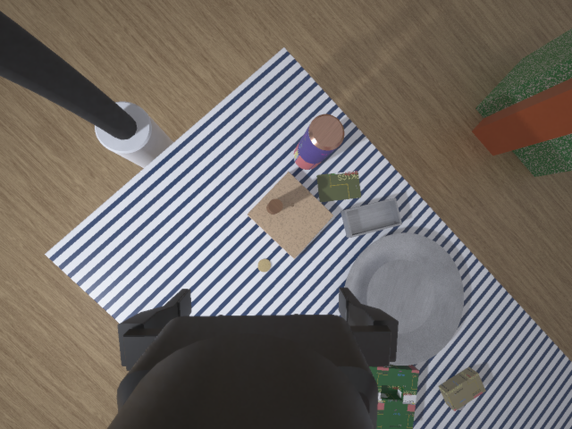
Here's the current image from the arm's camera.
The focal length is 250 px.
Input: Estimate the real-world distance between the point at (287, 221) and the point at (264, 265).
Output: 0.09 m
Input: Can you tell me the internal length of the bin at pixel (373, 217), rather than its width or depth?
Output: 0.10 m
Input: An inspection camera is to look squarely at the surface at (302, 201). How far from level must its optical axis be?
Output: 90 deg
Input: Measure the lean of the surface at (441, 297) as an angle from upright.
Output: 73 deg
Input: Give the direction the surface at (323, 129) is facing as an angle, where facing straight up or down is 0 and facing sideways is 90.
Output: 0 deg
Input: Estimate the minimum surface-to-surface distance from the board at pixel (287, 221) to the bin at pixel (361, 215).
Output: 0.02 m
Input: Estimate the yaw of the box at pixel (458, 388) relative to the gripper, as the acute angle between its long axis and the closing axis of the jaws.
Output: 24 deg
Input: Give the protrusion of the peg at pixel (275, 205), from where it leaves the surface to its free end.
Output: 0.05 m
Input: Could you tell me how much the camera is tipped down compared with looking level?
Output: 81 deg
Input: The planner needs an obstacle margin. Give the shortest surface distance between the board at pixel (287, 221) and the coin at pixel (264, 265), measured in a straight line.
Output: 0.03 m
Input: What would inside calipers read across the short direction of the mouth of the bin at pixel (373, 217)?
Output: 0.05 m
